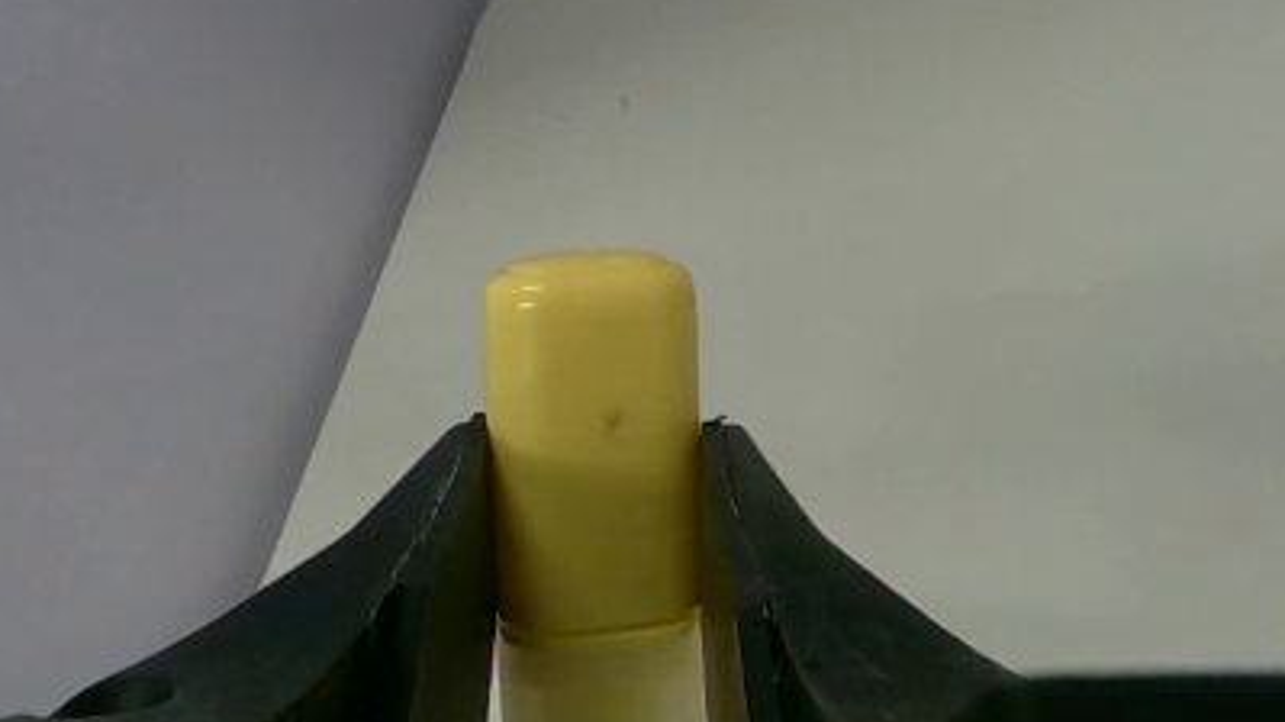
Width of the yellow cap at (587,333) greater than 0.036 m? Format: JSON

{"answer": false}

how long is the yellow cap at (587,333)
(in m) Format: JSON

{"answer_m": 0.041}

Looking at this photo, what's the depth of the yellow cap at (587,333) in m? Format: JSON

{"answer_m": 0.135}

